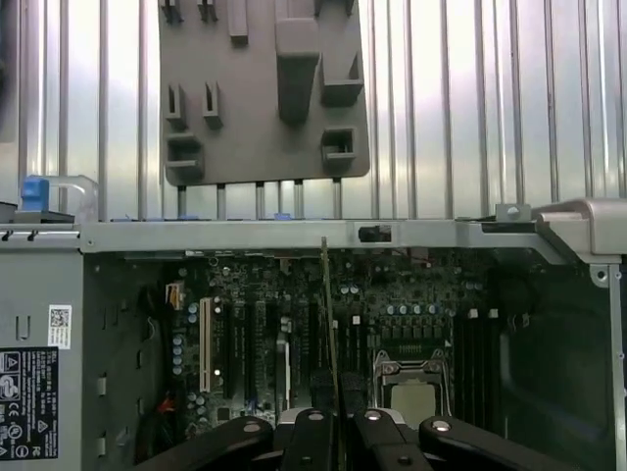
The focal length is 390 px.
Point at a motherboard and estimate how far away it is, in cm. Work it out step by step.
Pixel: (251, 345)
Edges: (171, 347), (453, 331)
Size in pixels = √((453 − 171)² + (347 − 331)²) = 282 px
Physical size ≈ 27.4 cm
Depth = focal length × physical size / size in pixels = 390 × 27.4 / 282 = 37.9 cm
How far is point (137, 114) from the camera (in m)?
0.395
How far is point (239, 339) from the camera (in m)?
0.374
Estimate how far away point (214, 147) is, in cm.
39.2
